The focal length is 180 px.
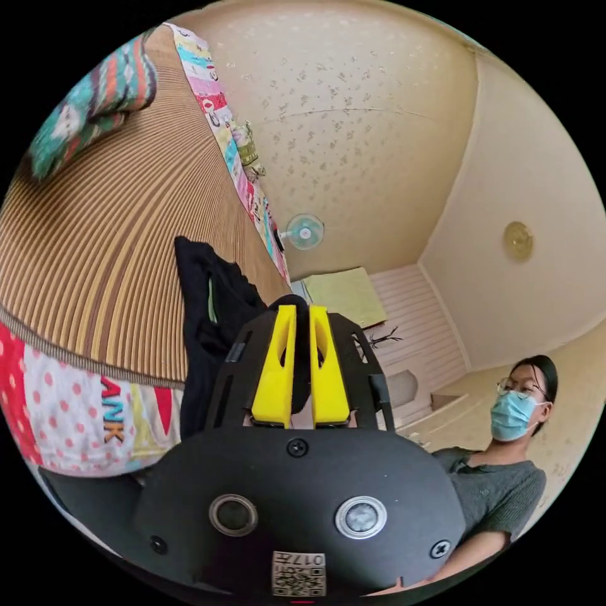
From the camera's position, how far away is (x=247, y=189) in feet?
2.947

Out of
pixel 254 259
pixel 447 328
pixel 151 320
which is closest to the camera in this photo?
pixel 151 320

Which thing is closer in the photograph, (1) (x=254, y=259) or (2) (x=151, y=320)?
(2) (x=151, y=320)

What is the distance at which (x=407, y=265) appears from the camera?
2694mm

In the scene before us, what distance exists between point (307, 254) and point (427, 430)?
85.72 inches

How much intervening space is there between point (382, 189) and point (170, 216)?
190.0 cm

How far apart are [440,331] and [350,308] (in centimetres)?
154.9

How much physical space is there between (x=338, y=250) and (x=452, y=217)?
62.98 inches

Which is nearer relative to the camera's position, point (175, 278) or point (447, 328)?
point (175, 278)

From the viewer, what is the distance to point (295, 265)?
7.278ft

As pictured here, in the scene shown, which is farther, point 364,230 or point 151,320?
point 364,230

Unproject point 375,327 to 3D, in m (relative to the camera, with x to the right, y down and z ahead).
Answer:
(0.958, 0.243, 2.334)

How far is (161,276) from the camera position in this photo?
0.635 feet

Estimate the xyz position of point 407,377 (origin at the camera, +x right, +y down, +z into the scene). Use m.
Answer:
(1.362, 0.905, 2.076)

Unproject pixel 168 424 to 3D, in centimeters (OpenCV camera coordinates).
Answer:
(-15.4, 12.9, 13.9)

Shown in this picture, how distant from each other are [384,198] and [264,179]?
3.992ft

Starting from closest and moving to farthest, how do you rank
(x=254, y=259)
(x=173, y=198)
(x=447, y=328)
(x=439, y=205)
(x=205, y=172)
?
1. (x=173, y=198)
2. (x=205, y=172)
3. (x=254, y=259)
4. (x=439, y=205)
5. (x=447, y=328)

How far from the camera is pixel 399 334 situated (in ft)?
7.525

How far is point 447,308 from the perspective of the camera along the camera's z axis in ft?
7.598

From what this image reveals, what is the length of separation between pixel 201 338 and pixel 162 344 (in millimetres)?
66

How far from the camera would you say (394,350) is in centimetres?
221.4

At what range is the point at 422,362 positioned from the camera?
7.021 ft

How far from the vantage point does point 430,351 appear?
2182 millimetres
